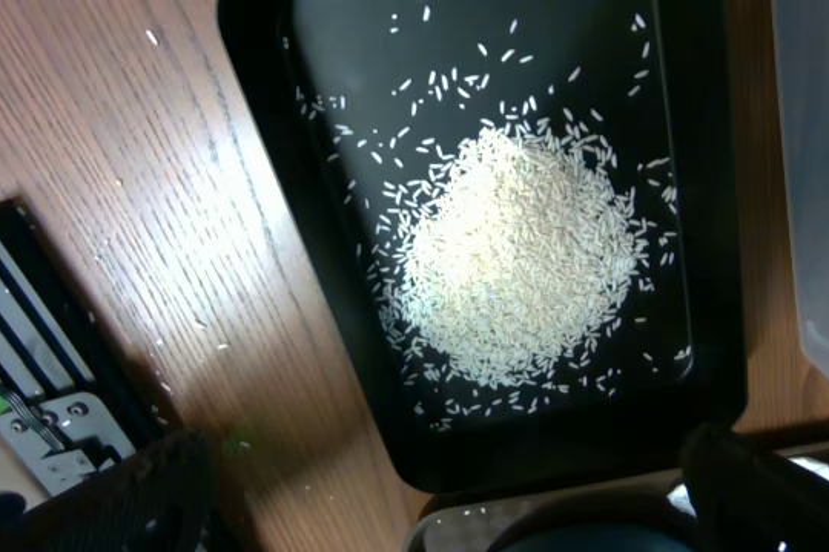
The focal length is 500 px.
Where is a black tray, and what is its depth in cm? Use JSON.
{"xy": [320, 45], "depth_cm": 22.6}
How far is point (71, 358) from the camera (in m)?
0.276
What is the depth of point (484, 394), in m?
0.299
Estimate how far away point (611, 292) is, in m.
0.270
